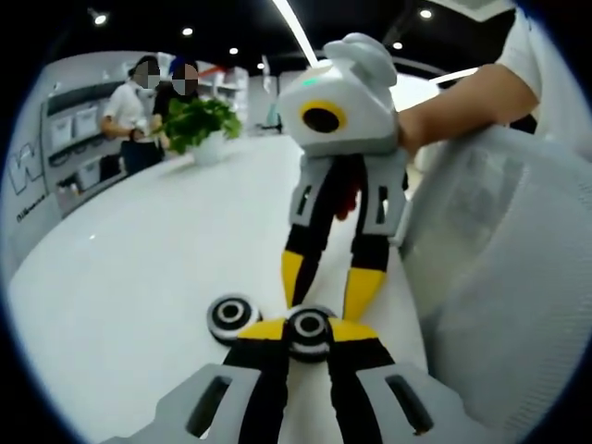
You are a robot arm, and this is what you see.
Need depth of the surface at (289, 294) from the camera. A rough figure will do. roughly 6 inches
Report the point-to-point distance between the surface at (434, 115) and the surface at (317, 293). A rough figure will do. roughly 9 inches
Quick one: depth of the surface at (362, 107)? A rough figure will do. roughly 4 inches
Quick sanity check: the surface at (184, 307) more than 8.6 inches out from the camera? nope
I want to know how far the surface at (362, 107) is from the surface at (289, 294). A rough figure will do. roughly 5 inches
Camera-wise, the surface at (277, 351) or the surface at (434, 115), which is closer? the surface at (277, 351)
